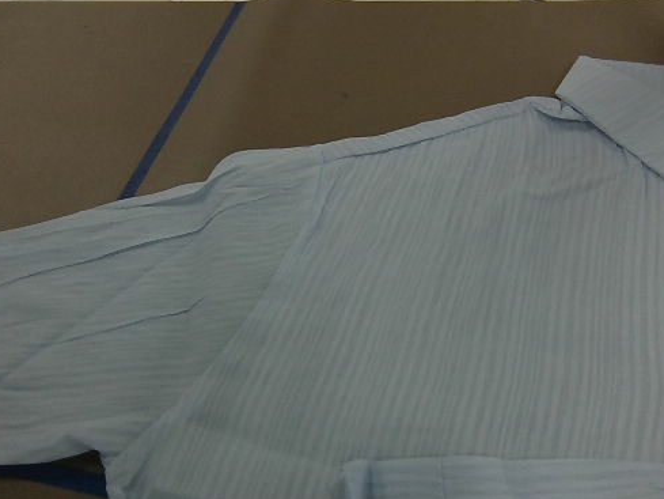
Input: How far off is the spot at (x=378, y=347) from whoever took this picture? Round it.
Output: About 31 cm.
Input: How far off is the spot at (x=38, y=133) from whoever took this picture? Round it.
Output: About 47 cm.
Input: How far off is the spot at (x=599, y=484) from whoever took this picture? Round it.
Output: About 25 cm.
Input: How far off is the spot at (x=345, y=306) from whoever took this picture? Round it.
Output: About 33 cm.
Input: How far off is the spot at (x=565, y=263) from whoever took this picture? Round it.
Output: About 33 cm.
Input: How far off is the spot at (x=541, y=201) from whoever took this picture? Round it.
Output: About 35 cm.
